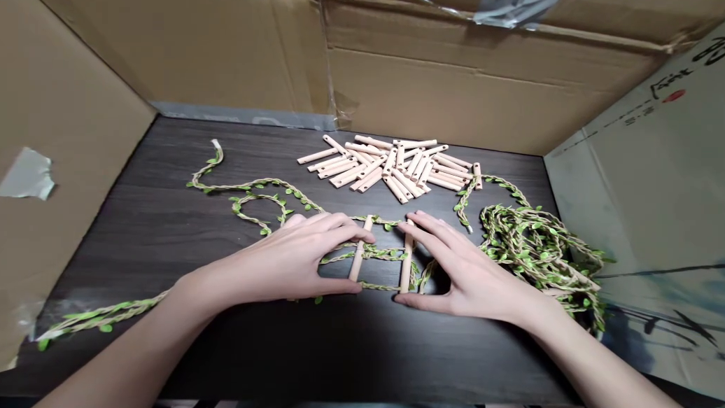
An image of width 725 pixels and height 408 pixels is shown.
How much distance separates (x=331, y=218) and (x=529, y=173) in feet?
1.086

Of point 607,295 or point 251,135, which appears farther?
point 251,135

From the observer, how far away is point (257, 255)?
0.635ft

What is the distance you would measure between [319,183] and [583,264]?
37.0cm

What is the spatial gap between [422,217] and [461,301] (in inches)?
5.05

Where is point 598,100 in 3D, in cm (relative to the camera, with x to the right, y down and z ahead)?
(29.7, -17.3, 25.6)

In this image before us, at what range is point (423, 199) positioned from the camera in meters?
0.311

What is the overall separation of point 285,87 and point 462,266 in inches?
13.98

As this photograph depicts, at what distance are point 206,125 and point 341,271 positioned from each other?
35.0cm

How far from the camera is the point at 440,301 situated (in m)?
0.212

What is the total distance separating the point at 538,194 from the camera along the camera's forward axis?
319 millimetres

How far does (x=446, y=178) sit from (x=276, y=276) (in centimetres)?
26.7

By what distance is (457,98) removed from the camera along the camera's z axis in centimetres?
28.6

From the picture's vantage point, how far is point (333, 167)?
0.325 meters

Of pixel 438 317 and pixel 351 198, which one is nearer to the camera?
pixel 438 317

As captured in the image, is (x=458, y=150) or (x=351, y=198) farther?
(x=458, y=150)

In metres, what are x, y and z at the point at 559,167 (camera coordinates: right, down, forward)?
(0.305, -0.075, 0.317)

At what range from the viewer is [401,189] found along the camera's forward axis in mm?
308

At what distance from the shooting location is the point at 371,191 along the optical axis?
0.316m

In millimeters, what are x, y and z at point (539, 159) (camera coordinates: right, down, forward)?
(299, -99, 351)

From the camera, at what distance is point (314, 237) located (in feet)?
0.684
